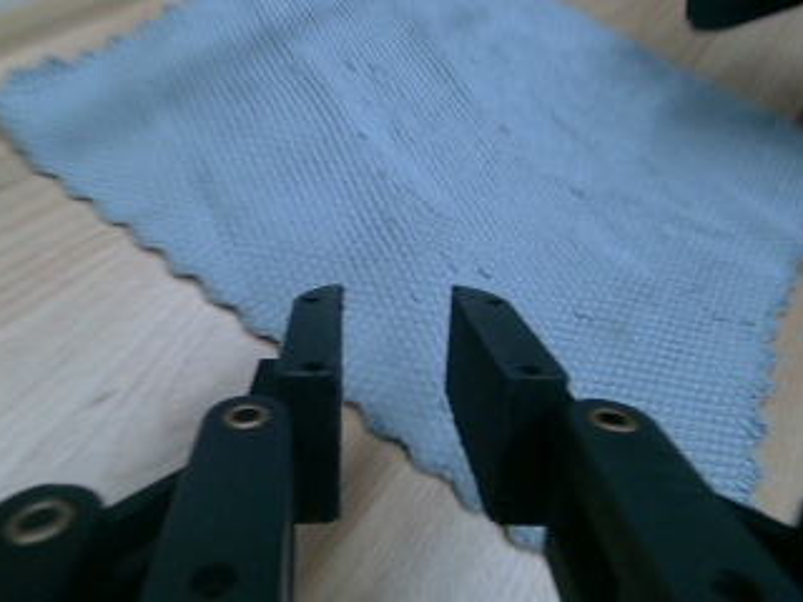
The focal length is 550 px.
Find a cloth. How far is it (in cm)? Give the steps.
Pixel: (400, 149)
Endpoints: (109, 46), (769, 385)
Size in the image = sqrt((769 - 109)**2 + (385 - 46)**2) = 742 px
Real size ~ 24.1 cm
Depth = focal length * real size / size in the image = 550 * 24.1 / 742 = 17.9 cm
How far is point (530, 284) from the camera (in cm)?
16.6
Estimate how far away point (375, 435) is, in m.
0.130
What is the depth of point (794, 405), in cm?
16.2
